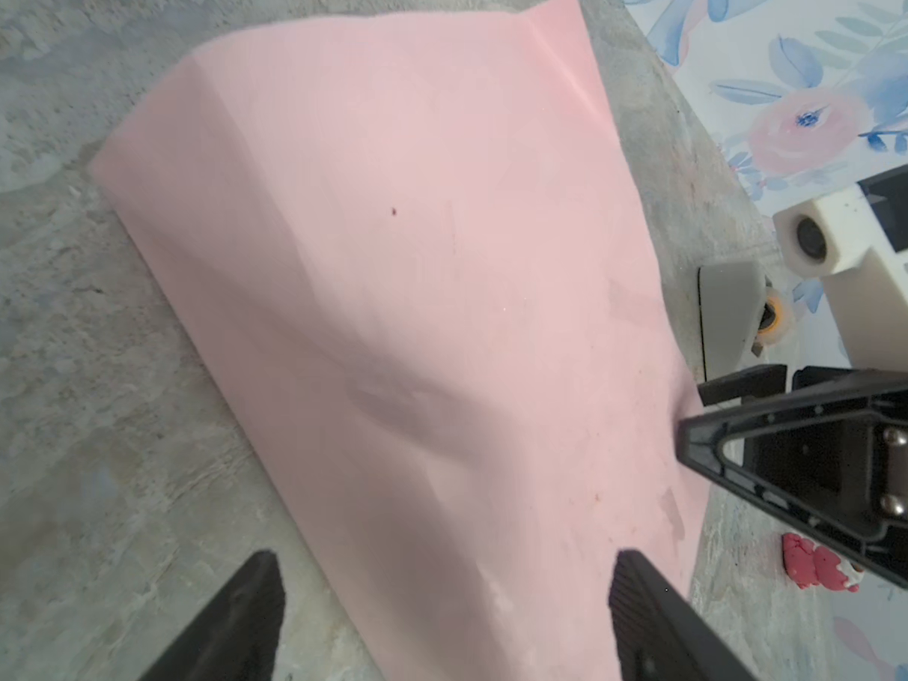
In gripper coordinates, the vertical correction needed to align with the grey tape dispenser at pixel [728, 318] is 131 mm down.
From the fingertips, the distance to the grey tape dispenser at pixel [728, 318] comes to 421 mm.
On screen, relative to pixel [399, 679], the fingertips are higher.
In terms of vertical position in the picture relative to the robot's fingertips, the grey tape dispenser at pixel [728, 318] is further up.
